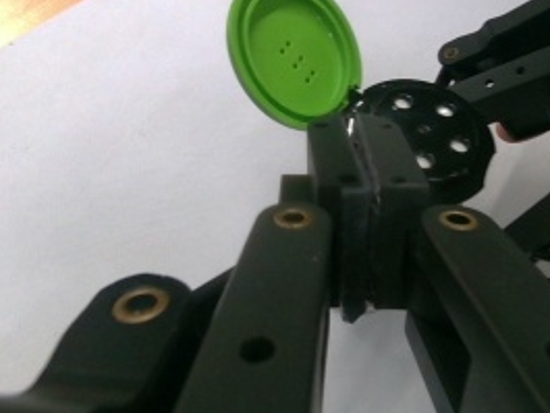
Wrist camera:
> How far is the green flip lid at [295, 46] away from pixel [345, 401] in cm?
13.6 cm
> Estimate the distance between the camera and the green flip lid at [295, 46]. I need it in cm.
11.9 cm
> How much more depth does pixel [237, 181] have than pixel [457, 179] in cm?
11.9 cm
